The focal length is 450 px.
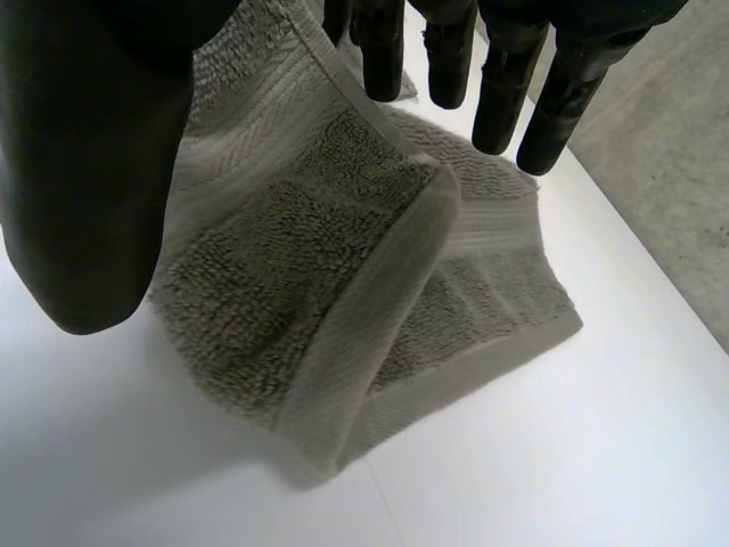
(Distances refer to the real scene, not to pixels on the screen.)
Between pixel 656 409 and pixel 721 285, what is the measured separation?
0.927 ft

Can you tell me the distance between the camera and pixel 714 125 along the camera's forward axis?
0.51 meters

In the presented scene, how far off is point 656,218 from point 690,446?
1.051ft

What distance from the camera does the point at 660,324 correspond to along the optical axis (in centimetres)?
44.3

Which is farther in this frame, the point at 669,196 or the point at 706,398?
the point at 669,196

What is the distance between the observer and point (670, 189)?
545mm

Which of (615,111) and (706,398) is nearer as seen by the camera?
(706,398)

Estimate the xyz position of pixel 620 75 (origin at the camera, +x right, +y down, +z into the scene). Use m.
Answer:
(0.335, -0.250, 0.572)

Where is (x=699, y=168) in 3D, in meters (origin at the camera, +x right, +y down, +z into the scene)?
(0.399, -0.119, 0.522)

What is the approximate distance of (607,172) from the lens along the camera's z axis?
0.59m

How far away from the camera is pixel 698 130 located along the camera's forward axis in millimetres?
519

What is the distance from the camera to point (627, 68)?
1.859ft

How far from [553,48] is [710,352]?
0.44 meters

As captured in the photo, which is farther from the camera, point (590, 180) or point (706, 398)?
point (590, 180)

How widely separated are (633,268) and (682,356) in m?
0.11

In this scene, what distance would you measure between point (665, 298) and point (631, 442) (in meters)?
0.29

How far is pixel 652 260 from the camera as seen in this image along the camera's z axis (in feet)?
1.82

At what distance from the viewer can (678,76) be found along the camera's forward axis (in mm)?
529

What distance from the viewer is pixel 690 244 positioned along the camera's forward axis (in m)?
0.53

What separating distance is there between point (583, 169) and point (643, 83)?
120 mm

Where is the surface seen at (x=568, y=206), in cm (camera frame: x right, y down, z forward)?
(22.7, -6.8, 48.7)
